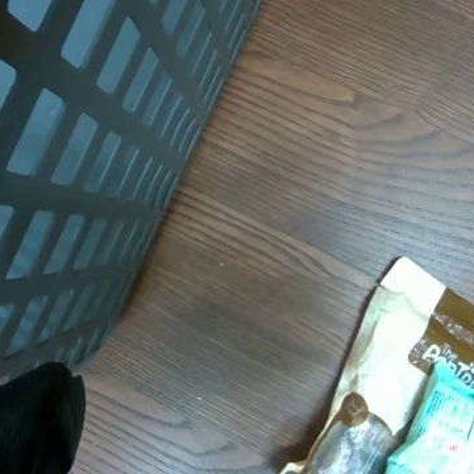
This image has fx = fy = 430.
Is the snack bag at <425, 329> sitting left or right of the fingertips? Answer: right
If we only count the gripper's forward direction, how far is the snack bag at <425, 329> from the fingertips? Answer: approx. 7.1 inches
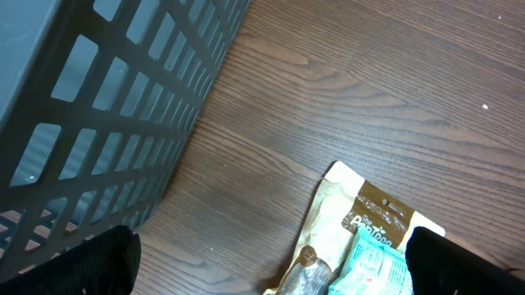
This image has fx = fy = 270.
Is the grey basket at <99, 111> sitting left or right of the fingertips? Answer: left
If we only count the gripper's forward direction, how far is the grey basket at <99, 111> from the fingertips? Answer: approx. 2.4 inches
